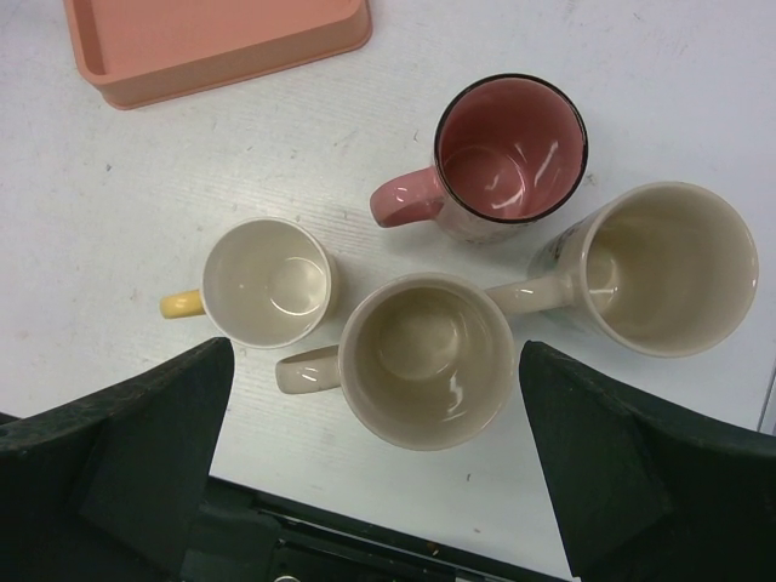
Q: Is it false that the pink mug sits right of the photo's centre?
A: no
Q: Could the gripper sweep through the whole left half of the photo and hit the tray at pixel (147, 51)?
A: yes
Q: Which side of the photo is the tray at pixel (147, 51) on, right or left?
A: left
